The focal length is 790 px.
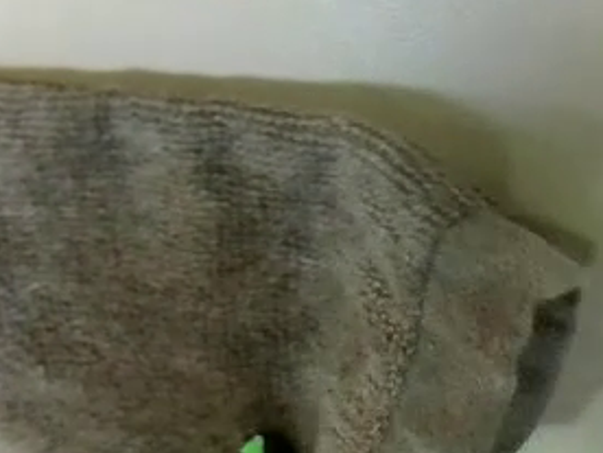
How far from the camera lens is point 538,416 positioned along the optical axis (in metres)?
0.144

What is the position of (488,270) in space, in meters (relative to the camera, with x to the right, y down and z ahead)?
(0.029, 0.007, 0.121)

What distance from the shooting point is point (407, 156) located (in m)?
0.125

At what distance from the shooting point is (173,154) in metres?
0.133

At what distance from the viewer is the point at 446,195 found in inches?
4.86

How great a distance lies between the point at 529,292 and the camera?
121mm

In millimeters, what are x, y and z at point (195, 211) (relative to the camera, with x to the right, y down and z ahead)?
(-17, -3, 131)

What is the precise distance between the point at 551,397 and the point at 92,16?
0.108 meters

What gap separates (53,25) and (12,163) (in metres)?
0.027

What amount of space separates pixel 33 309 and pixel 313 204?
6.1 cm

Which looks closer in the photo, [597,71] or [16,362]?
[597,71]

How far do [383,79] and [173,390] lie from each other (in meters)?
0.069

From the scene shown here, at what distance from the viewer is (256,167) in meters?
0.130

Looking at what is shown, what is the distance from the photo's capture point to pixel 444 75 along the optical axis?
12.4cm

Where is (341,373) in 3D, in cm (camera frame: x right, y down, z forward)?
(0.7, 2.4, 13.2)

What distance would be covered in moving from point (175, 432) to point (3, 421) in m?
0.040

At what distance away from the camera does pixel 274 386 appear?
14.1 centimetres

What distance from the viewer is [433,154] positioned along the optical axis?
0.421ft

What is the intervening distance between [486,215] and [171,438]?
0.075 meters

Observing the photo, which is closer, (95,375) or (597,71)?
(597,71)

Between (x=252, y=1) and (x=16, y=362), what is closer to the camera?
(x=252, y=1)
